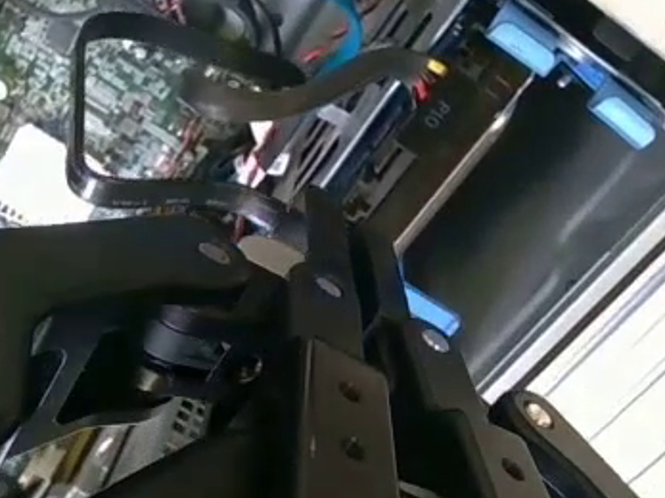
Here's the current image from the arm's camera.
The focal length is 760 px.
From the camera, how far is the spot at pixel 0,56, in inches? 12.6 in
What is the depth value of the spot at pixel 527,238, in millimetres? 244 mm
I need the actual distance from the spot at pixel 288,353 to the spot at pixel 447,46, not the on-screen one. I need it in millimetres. 109 mm
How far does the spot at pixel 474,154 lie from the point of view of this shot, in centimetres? 19.6 cm
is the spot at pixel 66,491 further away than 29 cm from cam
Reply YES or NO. YES
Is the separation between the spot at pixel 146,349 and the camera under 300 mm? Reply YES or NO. YES
